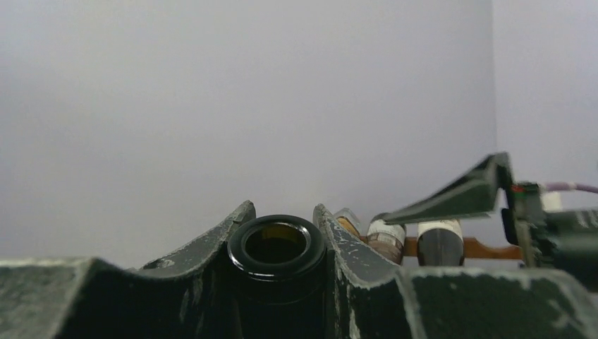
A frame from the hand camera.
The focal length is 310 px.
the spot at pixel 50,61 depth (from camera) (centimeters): 56
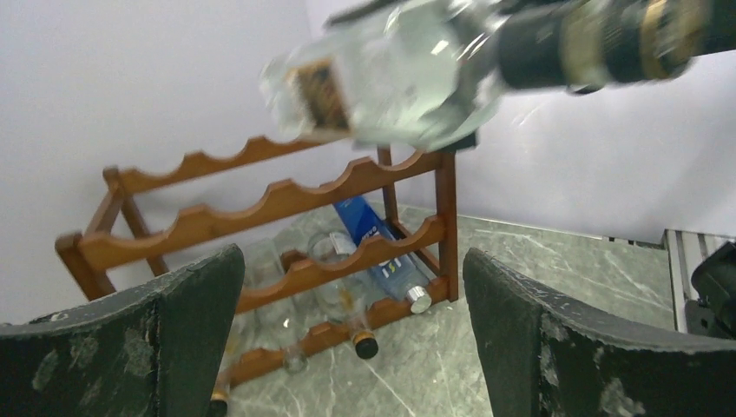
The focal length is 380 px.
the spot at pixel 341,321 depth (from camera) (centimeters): 54
